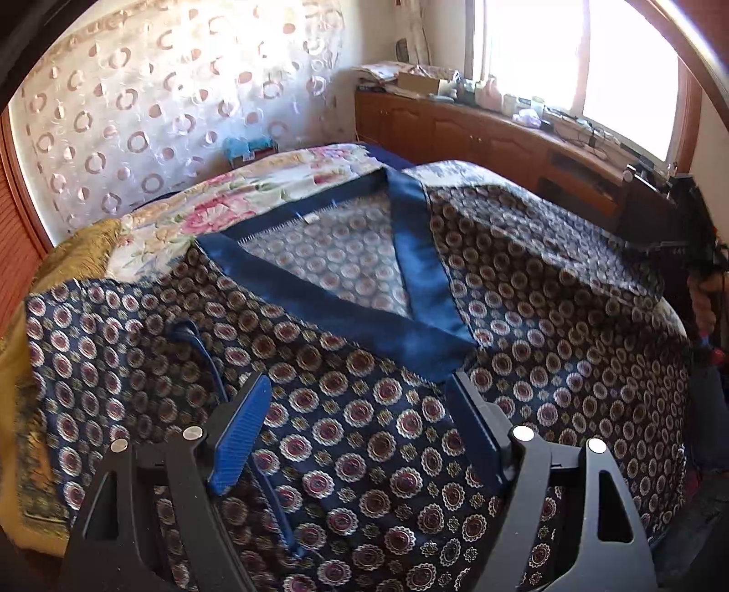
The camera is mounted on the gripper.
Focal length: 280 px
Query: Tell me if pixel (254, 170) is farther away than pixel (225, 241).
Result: yes
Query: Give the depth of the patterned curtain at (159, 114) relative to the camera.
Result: 41.7 inches
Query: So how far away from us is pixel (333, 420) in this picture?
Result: 5.5 inches
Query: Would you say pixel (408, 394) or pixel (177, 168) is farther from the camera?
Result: pixel (177, 168)
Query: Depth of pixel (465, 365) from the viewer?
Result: 6.3 inches
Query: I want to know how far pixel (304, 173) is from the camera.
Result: 40.0 inches
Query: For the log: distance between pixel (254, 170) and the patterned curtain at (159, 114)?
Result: 36.7 inches
